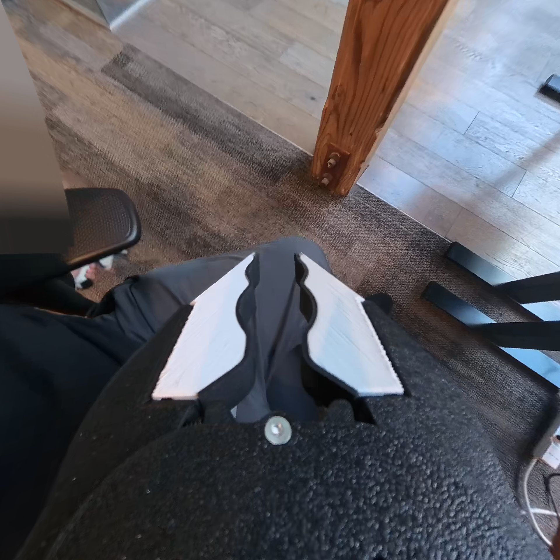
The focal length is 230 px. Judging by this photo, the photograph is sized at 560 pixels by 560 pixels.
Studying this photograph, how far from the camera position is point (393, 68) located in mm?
525

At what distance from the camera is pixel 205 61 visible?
1.106 metres

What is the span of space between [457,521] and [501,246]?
124.7 cm

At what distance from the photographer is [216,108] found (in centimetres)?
105.0

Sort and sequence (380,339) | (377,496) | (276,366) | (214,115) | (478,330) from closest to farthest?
(377,496) → (380,339) → (276,366) → (478,330) → (214,115)

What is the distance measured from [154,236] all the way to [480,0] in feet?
6.775

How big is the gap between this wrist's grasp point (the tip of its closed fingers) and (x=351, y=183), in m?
0.854

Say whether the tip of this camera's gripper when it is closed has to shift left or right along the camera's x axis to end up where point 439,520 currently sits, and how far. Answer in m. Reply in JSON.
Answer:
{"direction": "right", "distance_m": 0.028}

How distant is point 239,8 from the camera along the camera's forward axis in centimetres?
118.6

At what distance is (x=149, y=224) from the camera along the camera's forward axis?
3.030 feet

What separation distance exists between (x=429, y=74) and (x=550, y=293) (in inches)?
43.50

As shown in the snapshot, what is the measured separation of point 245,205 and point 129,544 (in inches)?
38.72

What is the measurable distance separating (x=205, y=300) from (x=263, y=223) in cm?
87.4

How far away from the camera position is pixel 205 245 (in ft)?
2.989

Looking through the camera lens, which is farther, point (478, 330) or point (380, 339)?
point (478, 330)

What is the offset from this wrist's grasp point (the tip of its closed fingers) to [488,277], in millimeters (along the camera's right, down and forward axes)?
(776, 4, 723)

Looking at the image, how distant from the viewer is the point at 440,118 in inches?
42.13

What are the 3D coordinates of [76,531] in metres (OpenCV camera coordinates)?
(-0.033, 0.041, 0.038)

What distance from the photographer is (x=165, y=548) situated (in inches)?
1.46

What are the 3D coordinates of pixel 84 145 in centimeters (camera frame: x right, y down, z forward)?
(-82.7, -56.7, 99.4)

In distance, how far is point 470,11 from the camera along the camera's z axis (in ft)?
4.033

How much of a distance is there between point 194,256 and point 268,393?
73.0 cm

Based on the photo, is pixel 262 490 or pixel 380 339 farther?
pixel 380 339

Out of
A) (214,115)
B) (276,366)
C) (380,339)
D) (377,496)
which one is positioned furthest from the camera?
(214,115)

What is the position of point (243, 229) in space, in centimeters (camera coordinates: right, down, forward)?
(-14.5, -19.8, 92.9)

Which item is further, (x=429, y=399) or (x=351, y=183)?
(x=351, y=183)

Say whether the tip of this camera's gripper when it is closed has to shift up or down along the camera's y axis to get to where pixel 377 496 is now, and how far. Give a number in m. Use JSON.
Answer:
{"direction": "down", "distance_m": 0.053}
